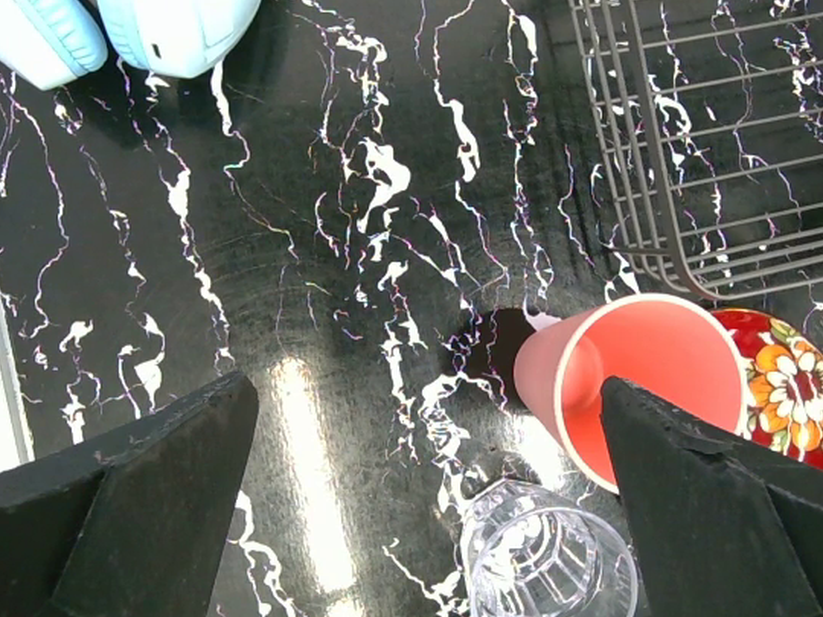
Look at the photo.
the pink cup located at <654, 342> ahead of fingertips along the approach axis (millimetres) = 99
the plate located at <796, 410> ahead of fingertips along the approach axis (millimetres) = 120
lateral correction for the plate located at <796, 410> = right
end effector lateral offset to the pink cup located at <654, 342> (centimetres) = right by 11.0
